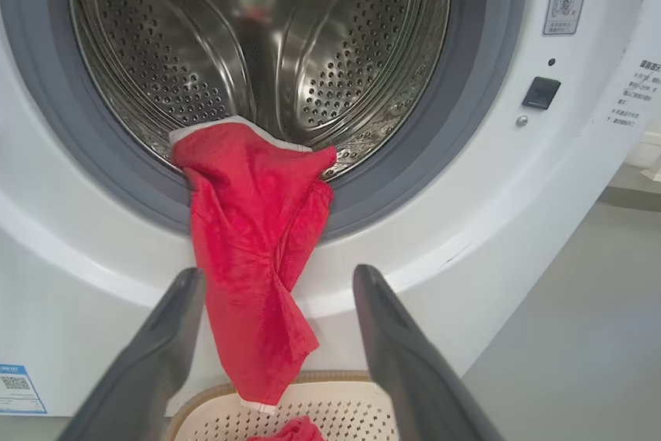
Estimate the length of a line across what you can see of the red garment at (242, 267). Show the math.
True size ≈ 23.8 cm
Opposite edges: (232, 381), (256, 132)
Size in the image = √((256 - 232)² + (381 - 132)²) = 250 px
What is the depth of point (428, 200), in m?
0.319
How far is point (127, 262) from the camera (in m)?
0.329
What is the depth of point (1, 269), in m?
0.305
